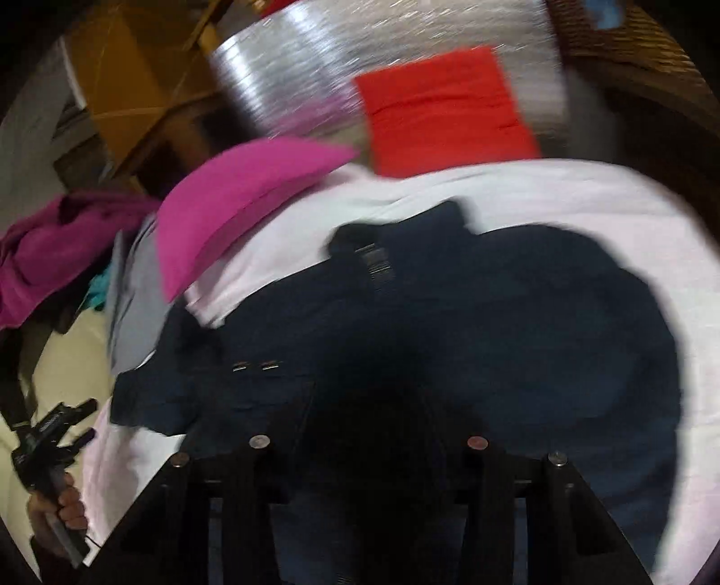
Query: am i right that point (311,189) is further from camera than point (329,370)
(Y/N)
Result: Y
Query: closer one? point (163,475) / point (447,112)
Result: Point (163,475), I think.
Query: What distance is point (290,445) from the camera at (millimeters)?
Result: 74 millimeters or so.
Query: Roughly how far is point (329,370) from point (163,475) in the actual scene (millimeters)?
Result: 169 millimeters or so.
Query: Can you tell me which is farther away, point (272,479) or point (391,391)?
Result: Point (391,391) sits farther back.
